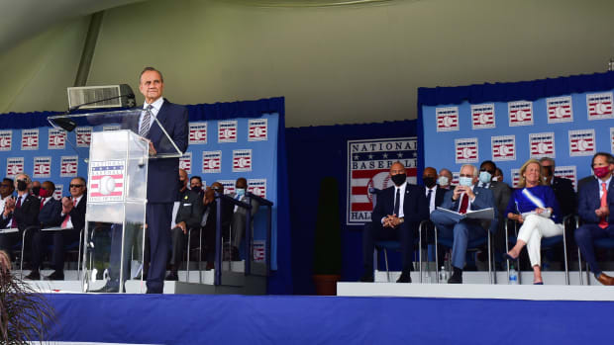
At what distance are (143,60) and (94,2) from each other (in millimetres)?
1209

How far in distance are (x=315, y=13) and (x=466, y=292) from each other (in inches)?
185

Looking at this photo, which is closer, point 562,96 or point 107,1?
point 562,96

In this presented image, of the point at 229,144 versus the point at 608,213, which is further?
the point at 229,144

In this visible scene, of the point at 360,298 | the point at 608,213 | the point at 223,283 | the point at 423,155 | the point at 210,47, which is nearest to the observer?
the point at 360,298

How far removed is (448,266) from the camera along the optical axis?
225 inches

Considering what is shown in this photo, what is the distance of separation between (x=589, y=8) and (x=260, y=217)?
4.25 metres

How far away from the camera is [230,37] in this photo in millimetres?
8227

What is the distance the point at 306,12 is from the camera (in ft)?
26.5

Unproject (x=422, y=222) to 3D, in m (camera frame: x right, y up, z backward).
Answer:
(0.91, -0.40, -5.07)

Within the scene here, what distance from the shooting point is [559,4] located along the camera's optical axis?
23.2 feet

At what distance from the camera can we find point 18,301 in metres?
2.15

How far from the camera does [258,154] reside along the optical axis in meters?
7.24

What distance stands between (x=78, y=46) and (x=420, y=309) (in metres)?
7.40

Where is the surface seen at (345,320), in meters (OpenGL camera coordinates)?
(0.15, -0.58, -2.51)

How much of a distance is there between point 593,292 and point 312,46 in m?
4.96

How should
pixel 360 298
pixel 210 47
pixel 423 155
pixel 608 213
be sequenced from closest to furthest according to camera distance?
pixel 360 298 < pixel 608 213 < pixel 423 155 < pixel 210 47

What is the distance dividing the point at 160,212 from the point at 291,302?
1025mm

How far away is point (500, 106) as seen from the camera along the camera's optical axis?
6.51m

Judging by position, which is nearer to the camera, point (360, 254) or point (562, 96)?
point (562, 96)

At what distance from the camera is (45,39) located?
830 cm

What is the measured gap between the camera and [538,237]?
175 inches

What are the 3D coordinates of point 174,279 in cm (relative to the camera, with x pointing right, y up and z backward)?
(-116, -94, -562)
